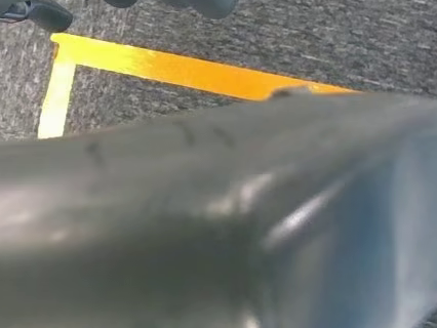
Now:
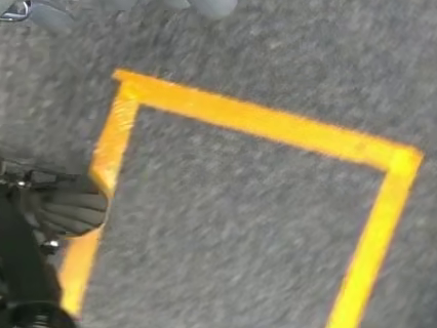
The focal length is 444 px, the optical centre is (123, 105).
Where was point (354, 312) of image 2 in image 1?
out of view
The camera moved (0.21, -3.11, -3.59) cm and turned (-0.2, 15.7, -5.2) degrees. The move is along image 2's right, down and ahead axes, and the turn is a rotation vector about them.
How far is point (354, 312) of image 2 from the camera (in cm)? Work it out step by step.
Match in image 1: out of view, so can't triangulate
Depth by eye ~ 41.9 cm
